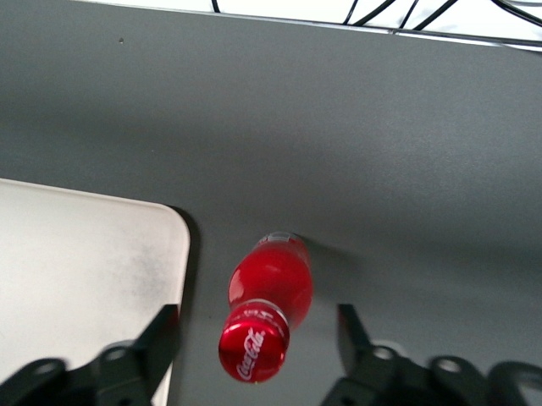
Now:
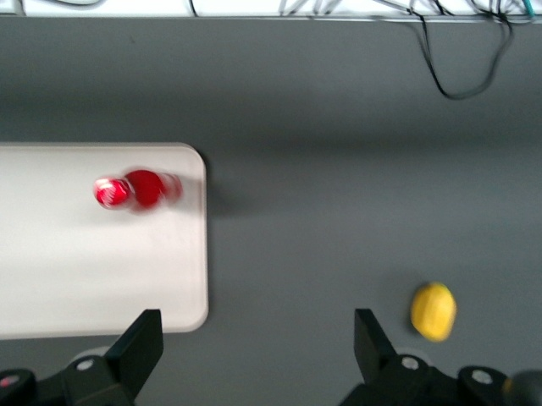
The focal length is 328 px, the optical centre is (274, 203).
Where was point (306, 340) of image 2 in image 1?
out of view
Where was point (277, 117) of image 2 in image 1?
[315, 180]
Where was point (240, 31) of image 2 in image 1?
[279, 41]
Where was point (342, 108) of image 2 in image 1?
[422, 180]
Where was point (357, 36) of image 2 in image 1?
[465, 68]
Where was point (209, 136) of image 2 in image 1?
[206, 196]
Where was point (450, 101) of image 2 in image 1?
out of view
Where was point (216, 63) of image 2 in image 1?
[234, 87]
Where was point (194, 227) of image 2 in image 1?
hidden
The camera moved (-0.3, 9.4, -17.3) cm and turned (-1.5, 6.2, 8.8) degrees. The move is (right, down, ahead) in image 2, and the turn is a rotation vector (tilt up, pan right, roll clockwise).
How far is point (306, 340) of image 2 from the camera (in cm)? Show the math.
Same point in image 1: out of view, so can't triangulate
Depth by eye ≈ 49.4 cm
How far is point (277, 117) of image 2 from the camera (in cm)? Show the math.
Same point in image 1: (315, 180)
Lens distortion: small
Without the rotation = (315, 180) rotated by (1.5, -6.2, -8.8) degrees = (275, 168)
Disparity in y = 168 − 117 = 51 px
Pixels from centre = 168 − 203 = -35 px
Depth = (focal length × move down − pixels from centre × move ahead) / disparity = (328 × 9.4 − (-35) × (-17.3)) / 51 = (3083.2 − 605.5) / 51 = 2477.7 / 51 = 48.6 cm
